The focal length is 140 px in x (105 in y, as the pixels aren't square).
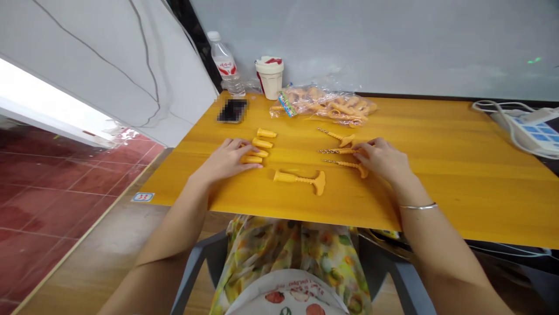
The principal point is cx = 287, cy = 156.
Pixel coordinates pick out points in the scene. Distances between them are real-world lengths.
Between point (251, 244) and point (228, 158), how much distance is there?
1.222ft

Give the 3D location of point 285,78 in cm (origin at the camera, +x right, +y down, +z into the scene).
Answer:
(-0.9, -39.8, 53.1)

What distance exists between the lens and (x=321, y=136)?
431 millimetres

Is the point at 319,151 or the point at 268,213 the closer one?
the point at 268,213

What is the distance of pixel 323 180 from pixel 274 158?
146 millimetres

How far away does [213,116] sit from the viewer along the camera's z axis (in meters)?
0.477

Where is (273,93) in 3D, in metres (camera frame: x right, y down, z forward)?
(-0.053, -0.306, 0.509)

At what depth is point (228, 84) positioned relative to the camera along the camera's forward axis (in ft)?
1.670

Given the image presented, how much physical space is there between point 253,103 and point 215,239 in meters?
0.640

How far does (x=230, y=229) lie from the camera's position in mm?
522

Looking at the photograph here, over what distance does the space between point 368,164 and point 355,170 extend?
0.174ft

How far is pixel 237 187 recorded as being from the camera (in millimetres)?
319

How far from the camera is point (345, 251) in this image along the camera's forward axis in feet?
1.324

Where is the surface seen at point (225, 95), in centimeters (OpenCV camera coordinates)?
(-25.7, -33.2, 56.6)

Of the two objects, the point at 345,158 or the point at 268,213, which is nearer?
the point at 268,213

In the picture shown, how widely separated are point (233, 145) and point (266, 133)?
12.9 cm

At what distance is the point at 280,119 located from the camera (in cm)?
48.0

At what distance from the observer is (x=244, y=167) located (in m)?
0.303

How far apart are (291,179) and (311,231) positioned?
0.960 feet

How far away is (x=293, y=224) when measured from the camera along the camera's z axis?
48.0cm
